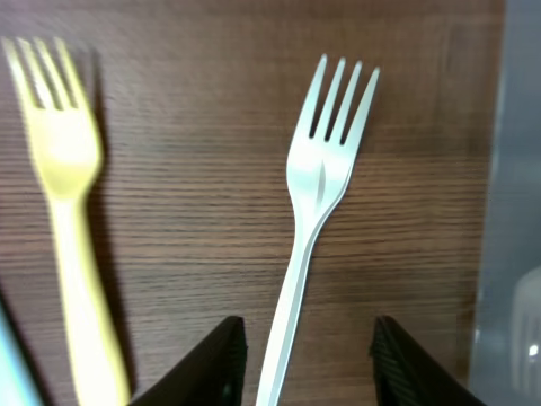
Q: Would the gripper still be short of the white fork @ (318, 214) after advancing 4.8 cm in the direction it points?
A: yes
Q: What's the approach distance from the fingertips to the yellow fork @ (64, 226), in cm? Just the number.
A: 5.3
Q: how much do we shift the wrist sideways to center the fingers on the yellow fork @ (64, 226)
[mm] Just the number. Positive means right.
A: -97
